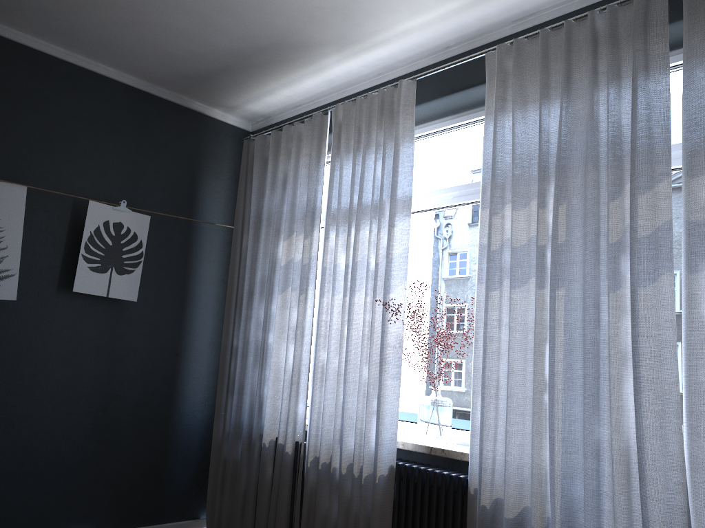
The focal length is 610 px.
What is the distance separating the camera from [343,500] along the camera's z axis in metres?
3.17

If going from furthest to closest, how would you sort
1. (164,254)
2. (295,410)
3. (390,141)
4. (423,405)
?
(164,254) → (295,410) → (390,141) → (423,405)

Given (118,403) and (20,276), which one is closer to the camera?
(20,276)

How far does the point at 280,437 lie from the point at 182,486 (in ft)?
3.31

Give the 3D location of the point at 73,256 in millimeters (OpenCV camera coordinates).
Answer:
(-1713, -108, 3746)

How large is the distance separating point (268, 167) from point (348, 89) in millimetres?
785

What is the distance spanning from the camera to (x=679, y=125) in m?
2.68

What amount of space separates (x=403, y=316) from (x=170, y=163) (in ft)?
6.96

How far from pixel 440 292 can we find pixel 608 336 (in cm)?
123

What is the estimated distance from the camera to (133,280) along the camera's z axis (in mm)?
3893

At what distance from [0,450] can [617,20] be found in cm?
379

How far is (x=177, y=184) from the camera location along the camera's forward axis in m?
4.28

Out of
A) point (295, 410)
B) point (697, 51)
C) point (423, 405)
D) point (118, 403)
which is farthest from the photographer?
point (118, 403)

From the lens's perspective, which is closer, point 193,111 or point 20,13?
point 20,13

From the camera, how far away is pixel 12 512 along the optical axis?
11.3 ft

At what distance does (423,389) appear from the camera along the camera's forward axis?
11.3ft

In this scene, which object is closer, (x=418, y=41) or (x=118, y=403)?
(x=418, y=41)

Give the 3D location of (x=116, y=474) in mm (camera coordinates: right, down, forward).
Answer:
(-1493, 1267, 3855)

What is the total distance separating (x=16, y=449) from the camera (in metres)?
3.46

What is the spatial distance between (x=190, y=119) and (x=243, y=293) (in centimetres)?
131

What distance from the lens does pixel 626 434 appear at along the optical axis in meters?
2.23

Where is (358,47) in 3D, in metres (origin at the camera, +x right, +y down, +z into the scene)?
(0.03, -1.29, 3.48)

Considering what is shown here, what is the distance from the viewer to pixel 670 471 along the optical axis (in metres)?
2.11
